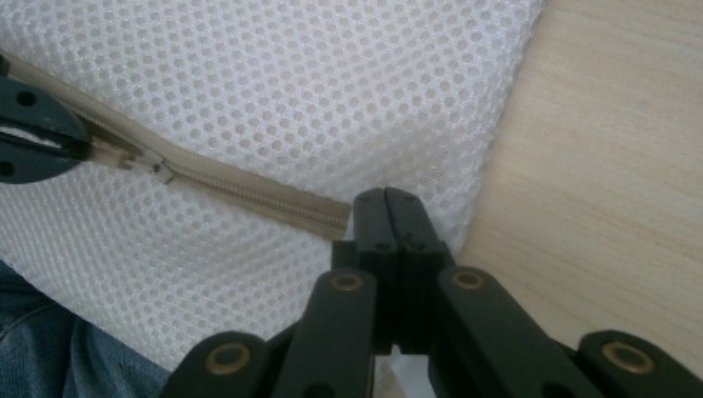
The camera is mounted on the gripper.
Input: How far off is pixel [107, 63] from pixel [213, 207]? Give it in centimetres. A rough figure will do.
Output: 7 centimeters
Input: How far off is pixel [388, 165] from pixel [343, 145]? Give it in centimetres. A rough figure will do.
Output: 2 centimeters
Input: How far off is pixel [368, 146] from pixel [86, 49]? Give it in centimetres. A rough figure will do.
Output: 11 centimeters
